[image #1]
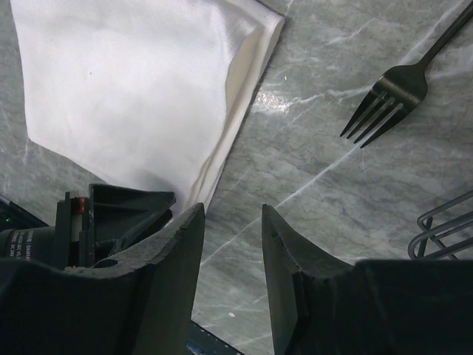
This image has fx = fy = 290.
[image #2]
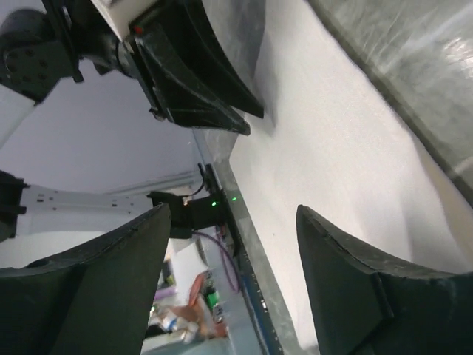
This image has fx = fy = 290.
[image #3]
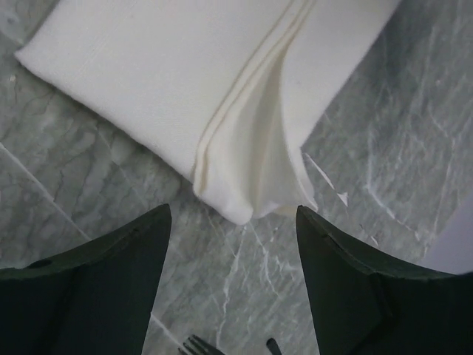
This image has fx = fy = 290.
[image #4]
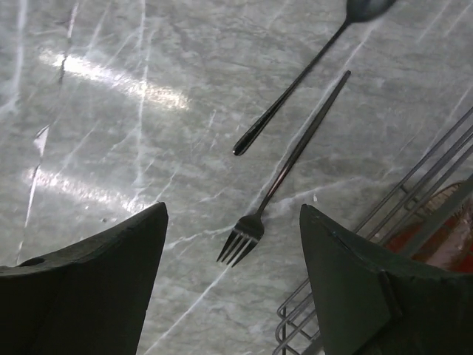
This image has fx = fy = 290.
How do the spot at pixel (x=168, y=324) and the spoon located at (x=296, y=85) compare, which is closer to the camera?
The spoon located at (x=296, y=85), I think.
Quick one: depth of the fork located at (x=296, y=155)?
The fork located at (x=296, y=155) sits about 27.3 cm away.
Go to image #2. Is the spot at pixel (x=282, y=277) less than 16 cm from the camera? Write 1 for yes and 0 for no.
0
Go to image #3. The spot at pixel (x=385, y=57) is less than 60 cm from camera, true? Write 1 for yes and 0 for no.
1
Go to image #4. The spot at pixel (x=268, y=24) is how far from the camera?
Estimated at 25.4 cm.
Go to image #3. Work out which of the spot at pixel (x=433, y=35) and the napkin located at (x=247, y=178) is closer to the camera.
The napkin located at (x=247, y=178) is in front.
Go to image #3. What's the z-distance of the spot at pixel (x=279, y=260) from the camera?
About 28.6 cm.
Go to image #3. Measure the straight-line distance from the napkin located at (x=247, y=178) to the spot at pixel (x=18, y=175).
approx 13.5 cm
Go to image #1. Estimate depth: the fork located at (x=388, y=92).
Depth: 17.1 cm.
